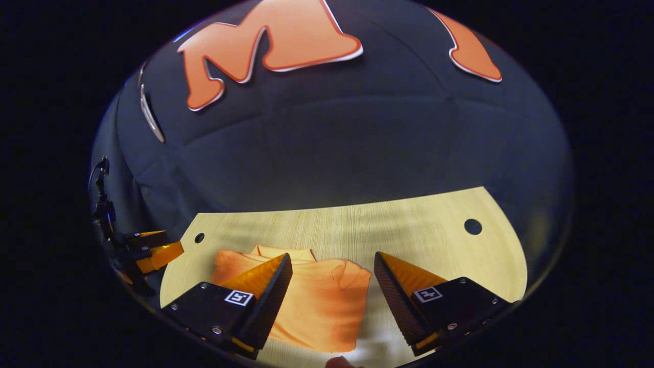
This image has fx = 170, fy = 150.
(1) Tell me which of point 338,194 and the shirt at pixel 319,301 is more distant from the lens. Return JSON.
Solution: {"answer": "point 338,194"}
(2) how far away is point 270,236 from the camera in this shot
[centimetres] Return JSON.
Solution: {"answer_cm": 40.9}
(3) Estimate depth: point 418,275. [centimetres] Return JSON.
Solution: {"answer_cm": 8.8}
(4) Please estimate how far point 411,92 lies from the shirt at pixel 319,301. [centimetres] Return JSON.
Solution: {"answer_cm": 44.6}
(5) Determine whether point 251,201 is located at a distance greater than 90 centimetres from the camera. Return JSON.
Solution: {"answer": false}
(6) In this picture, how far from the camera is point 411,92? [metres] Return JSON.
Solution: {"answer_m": 0.203}
